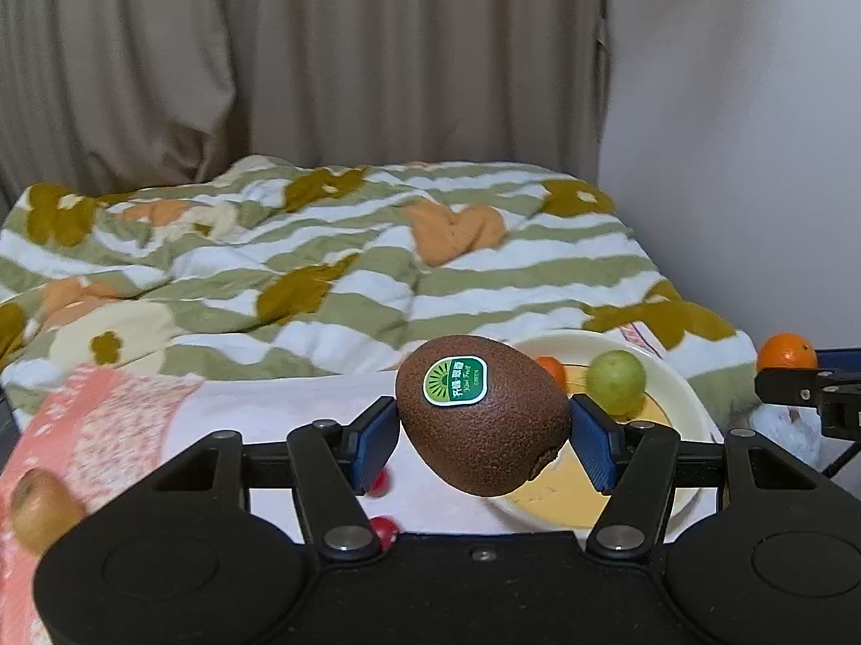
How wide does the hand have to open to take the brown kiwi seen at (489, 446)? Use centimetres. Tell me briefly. The real-world width of the brown kiwi seen at (489, 446) is close to 5.6 centimeters.
